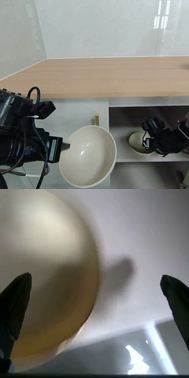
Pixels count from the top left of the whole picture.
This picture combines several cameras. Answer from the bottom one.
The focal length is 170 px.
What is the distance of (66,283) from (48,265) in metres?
0.025

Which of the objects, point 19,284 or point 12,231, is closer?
point 19,284

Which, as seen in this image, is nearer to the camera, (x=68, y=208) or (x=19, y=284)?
(x=19, y=284)

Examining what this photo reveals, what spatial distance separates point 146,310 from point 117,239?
78 mm

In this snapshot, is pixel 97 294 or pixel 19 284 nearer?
pixel 19 284

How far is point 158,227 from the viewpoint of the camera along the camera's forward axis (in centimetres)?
17.5

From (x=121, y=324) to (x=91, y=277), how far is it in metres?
0.057

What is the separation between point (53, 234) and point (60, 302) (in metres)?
0.069

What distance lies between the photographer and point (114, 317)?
17.7 cm

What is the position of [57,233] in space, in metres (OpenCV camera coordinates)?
(-0.037, -0.049, 0.165)

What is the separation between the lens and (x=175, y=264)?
0.180 metres

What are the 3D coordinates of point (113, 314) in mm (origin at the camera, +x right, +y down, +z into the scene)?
(19, 32, 177)

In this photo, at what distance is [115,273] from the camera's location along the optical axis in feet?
0.571

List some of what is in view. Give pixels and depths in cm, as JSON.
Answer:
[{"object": "small bowl", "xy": [7, 268], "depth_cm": 16.4}]

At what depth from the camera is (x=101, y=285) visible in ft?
0.571

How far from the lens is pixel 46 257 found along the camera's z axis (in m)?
0.167

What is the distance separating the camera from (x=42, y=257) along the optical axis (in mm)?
167

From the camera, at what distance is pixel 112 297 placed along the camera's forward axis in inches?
6.90
